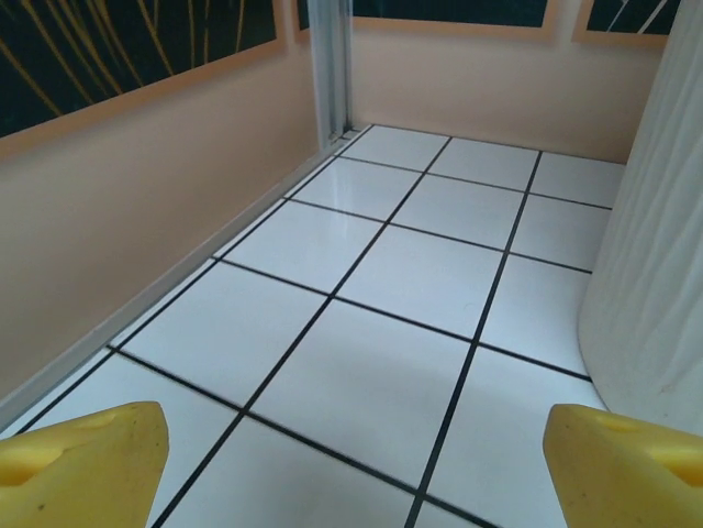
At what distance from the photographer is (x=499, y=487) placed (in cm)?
19.7

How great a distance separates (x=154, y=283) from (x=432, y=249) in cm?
23.3

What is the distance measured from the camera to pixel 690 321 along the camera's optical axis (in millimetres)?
163

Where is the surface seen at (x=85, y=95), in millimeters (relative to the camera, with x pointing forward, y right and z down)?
(298, -183, -119)

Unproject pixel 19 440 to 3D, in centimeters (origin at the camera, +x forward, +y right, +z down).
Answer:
(7.3, -5.6, 2.9)

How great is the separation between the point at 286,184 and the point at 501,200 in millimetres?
256

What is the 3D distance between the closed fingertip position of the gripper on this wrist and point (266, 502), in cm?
13.1

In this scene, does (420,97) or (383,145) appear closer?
(383,145)

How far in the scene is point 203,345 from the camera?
0.269 meters

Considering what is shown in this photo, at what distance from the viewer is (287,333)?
275 mm

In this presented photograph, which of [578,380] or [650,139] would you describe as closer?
[650,139]

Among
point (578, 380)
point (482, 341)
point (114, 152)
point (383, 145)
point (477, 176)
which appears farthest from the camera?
point (383, 145)

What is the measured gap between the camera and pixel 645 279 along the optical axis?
0.604ft

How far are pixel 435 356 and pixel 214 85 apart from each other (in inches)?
12.46

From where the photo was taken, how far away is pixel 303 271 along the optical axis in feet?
1.063

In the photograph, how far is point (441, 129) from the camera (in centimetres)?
55.2

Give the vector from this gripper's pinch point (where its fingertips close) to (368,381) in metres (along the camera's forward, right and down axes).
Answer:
(0.152, 0.009, 0.030)

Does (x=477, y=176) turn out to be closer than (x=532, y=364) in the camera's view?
No

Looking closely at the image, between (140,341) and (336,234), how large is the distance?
0.166m

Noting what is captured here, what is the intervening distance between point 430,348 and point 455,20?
39.0cm

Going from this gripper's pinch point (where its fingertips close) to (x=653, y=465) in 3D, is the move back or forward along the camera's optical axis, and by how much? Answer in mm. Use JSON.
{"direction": "back", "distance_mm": 29}

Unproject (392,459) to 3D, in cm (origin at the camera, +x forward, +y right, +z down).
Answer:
(20.9, 2.1, 9.3)

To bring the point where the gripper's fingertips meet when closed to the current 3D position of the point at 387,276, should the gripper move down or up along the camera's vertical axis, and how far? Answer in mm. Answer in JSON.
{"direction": "up", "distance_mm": 27}

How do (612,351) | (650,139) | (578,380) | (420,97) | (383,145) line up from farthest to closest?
(420,97) > (383,145) > (578,380) > (612,351) > (650,139)

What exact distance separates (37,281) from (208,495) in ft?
0.666

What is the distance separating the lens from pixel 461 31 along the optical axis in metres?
0.479

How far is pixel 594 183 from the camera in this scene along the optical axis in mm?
413
